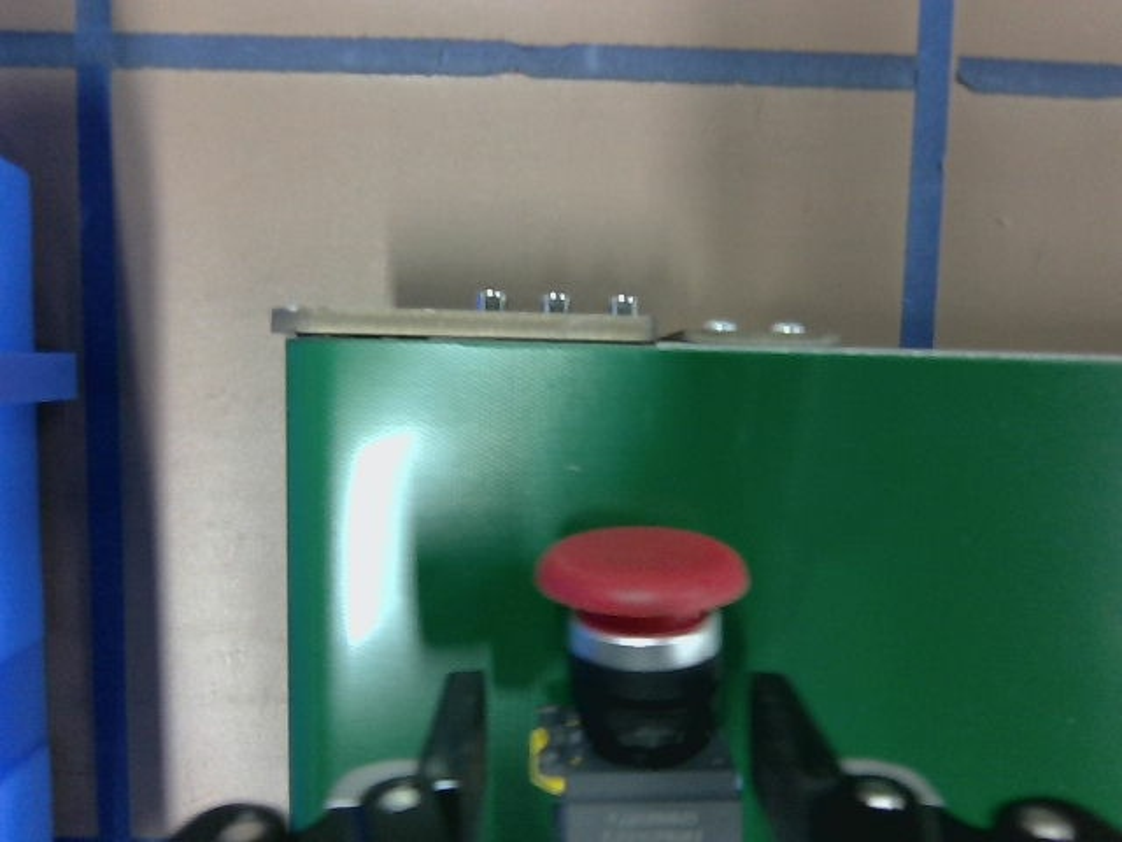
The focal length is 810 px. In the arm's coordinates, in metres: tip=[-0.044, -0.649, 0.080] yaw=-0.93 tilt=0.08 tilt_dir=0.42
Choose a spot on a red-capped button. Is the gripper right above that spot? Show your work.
Red-capped button: pixel (624, 570)
Going straight down, the gripper lands at: (628, 716)
Gap right in the picture ≈ -0.001 m
Gap up in the picture ≈ 0.031 m
Picture right, in the arm's axes = (cos(yaw), sin(yaw)) = (cos(-0.93), sin(-0.93)) = (0.598, -0.802)
Picture up, in the arm's axes = (-sin(yaw), cos(yaw)) = (0.802, 0.598)
Move = gap right × picture right + gap up × picture up = -0.001 × (0.598, -0.802) + 0.031 × (0.802, 0.598) = (0.024, 0.019) m
Goal = tip + move = (-0.044, -0.649) + (0.024, 0.019) = (-0.020, -0.630) m
Length of the move = √(0.024² + 0.019²) = 0.031 m
Lined up (within 0.02 m)? 0.031 ≥ 0.02, so no
